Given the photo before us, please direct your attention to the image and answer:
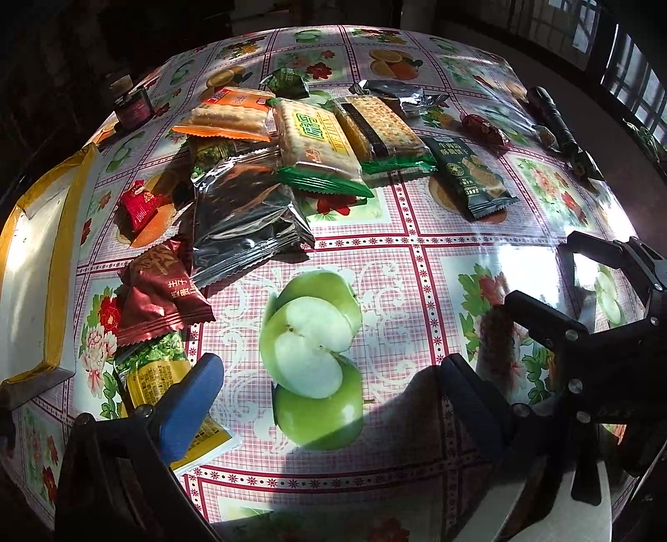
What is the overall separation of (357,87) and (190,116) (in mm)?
167

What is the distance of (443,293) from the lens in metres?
0.128

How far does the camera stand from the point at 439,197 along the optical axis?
159 mm

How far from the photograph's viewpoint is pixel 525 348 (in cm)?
11.1

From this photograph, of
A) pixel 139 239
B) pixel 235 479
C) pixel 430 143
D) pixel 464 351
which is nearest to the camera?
pixel 235 479

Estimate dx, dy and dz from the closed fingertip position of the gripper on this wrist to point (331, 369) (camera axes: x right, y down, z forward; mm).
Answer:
(0, 5, -20)

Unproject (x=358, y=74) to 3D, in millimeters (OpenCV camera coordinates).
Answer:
(35, -270, 254)

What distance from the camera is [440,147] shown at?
0.170m

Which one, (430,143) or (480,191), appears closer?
(480,191)

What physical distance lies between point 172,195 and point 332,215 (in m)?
0.132

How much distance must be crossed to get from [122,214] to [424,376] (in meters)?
0.254

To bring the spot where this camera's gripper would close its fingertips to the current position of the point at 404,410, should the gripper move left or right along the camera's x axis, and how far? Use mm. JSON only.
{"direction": "right", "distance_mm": 32}

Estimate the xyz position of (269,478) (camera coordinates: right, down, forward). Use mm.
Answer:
(-28, 87, 86)

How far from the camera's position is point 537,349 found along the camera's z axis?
0.360ft

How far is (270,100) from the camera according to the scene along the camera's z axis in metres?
0.163

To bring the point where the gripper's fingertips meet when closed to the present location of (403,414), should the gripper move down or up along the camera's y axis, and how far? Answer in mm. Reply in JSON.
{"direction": "down", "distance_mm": 25}

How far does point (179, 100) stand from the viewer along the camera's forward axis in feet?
0.877

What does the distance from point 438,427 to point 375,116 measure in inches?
8.42

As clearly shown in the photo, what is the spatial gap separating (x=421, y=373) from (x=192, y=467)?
0.386ft

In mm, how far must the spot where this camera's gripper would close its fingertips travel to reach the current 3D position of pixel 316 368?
22

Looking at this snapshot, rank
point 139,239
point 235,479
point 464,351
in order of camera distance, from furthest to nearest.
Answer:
1. point 139,239
2. point 464,351
3. point 235,479

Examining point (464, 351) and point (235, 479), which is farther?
point (464, 351)

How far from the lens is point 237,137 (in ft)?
0.463

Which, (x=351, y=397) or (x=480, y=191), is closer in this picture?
(x=351, y=397)

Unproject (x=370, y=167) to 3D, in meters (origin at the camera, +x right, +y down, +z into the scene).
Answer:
(0.025, -0.074, 0.155)

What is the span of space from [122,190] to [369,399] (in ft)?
0.909

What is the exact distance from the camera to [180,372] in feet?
0.316
